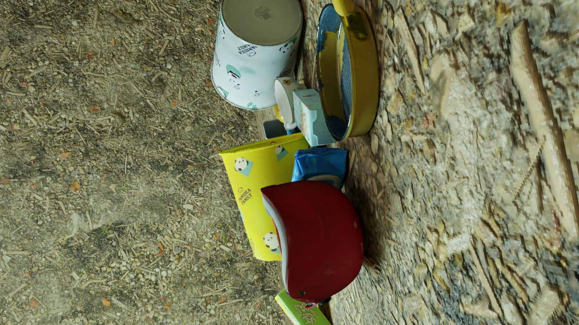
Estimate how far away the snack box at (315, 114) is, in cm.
84.8
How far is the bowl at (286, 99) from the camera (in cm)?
98.8
